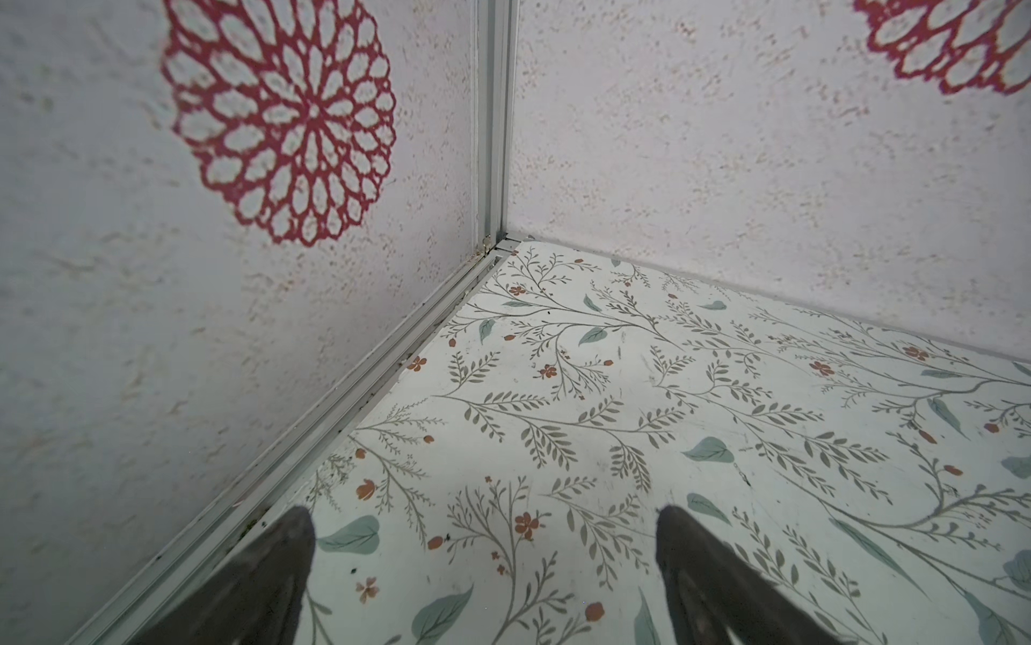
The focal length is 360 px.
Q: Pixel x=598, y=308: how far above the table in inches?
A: ~0.0 in.
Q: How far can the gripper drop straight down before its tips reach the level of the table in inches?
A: ~4.5 in.
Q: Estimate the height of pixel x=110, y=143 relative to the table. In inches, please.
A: ~6.7 in.
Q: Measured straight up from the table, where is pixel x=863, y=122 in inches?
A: ~5.6 in.
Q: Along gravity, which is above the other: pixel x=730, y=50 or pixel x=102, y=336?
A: Pixel x=730, y=50.
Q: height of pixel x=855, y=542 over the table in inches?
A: ~0.0 in.
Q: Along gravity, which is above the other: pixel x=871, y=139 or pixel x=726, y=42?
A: Pixel x=726, y=42.
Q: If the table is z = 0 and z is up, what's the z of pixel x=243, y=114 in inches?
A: ~6.6 in.
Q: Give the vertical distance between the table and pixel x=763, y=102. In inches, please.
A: ~5.9 in.
